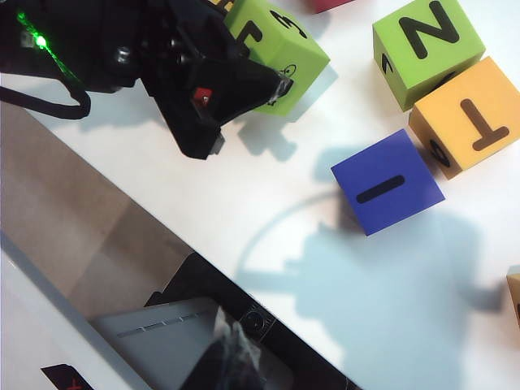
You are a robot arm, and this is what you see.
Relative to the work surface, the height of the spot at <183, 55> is 16.5 cm.
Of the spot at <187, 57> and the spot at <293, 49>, the spot at <293, 49> is lower.
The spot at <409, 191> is 5.0 cm above the work surface.
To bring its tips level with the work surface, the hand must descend 20.0 cm.
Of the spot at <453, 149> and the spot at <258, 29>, the spot at <453, 149> is lower.
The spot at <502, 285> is 0.0 cm above the work surface.
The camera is 29.2 cm above the work surface.
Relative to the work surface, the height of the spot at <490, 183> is 0.0 cm.
